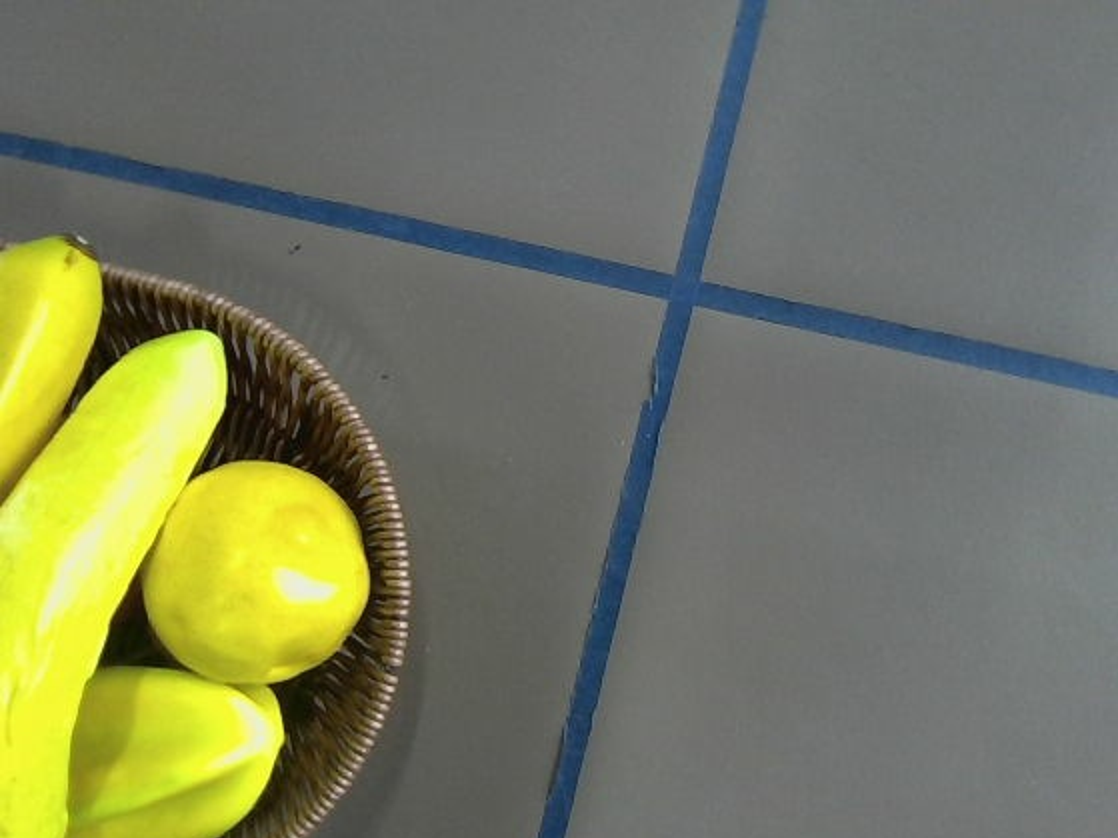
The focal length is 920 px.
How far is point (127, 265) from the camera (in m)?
0.381
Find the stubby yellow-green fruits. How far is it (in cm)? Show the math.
Location: (253, 571)
Edges: (208, 679), (310, 475)
Apparent size = sqrt((310 - 208)^2 + (679 - 475)^2) = 228 px
Physical size: about 7.5 cm
Depth = focal length * physical size / apparent size = 920 * 7.5 / 228 = 30.3 cm
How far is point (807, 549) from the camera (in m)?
0.356
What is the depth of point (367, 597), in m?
0.326
